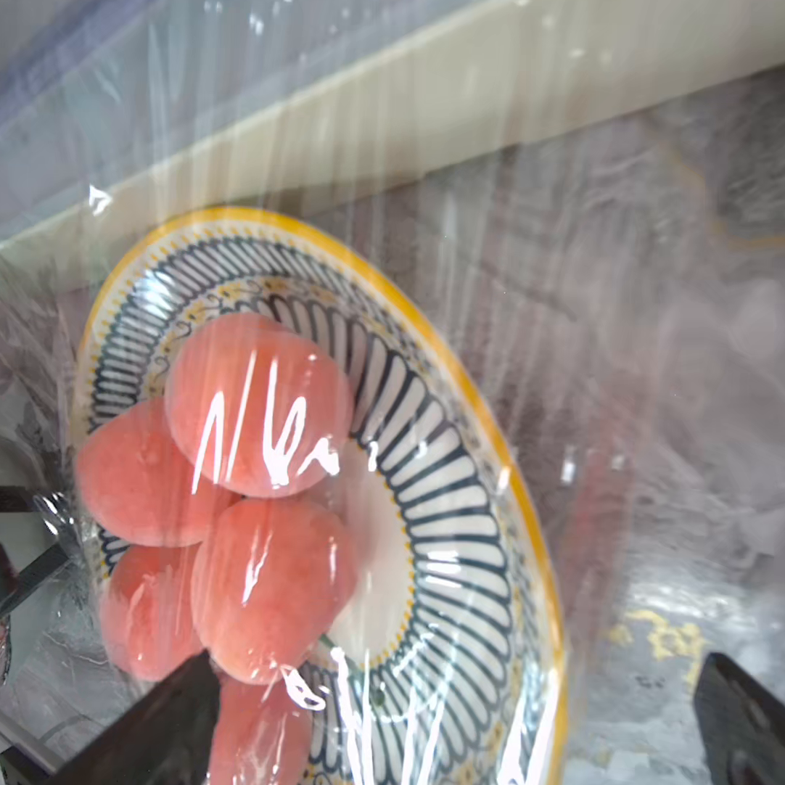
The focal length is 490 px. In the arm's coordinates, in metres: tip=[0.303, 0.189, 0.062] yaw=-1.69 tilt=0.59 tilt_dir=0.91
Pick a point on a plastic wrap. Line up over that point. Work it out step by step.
Plastic wrap: at (756, 415)
Where the gripper would land: (525, 590)
Error right in the picture ≈ 0.048 m
Error up in the picture ≈ 0.046 m
Picture right, in the arm's axes = (cos(yaw), sin(yaw)) = (cos(-1.69), sin(-1.69)) = (-0.119, -0.993)
Picture up, in the arm's axes = (-sin(yaw), cos(yaw)) = (0.993, -0.119)
Move = error right × picture right + error up × picture up = 0.048 × (-0.119, -0.993) + 0.046 × (0.993, -0.119) = (0.040, -0.053) m
Target = tip + move = (0.303, 0.189) + (0.040, -0.053) = (0.343, 0.136) m
Length of the move = √(0.040² + (-0.053)²) = 0.066 m
Lined up before moving (within 0.02 m)? 0.066 ≥ 0.02, so no
